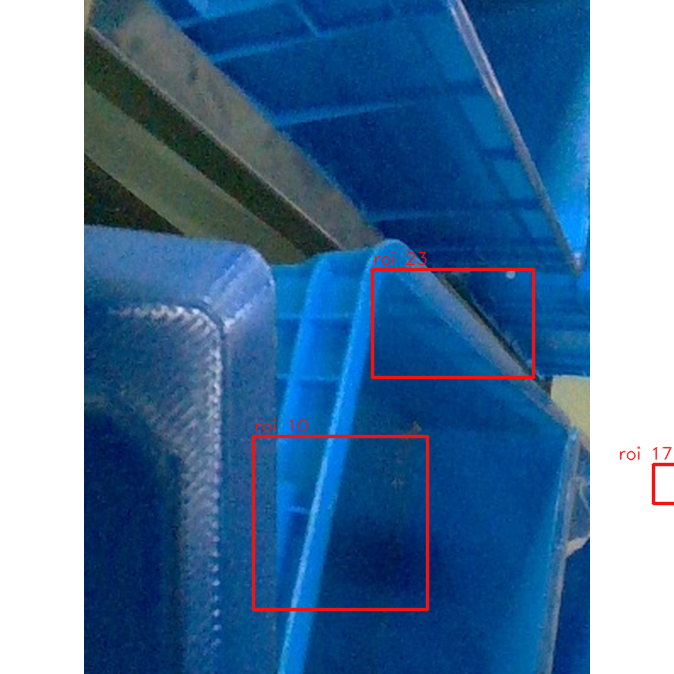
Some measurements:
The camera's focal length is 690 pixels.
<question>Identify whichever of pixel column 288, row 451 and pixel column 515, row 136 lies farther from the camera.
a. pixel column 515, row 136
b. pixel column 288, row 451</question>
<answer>a. pixel column 515, row 136</answer>
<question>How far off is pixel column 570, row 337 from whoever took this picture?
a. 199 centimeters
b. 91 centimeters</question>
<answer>b. 91 centimeters</answer>
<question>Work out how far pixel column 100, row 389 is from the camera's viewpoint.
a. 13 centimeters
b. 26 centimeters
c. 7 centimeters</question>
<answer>c. 7 centimeters</answer>
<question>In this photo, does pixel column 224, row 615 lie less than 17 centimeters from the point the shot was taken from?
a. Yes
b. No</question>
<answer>a. Yes</answer>
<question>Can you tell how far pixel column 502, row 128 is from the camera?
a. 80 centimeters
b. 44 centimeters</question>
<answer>b. 44 centimeters</answer>
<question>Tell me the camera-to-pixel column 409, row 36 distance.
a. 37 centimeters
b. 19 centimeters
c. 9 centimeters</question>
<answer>a. 37 centimeters</answer>
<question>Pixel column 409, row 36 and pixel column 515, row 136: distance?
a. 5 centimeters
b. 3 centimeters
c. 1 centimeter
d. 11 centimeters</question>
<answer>d. 11 centimeters</answer>
